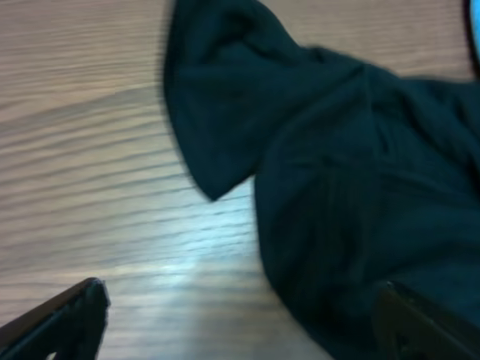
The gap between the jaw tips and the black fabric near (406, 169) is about 145 millimetres.
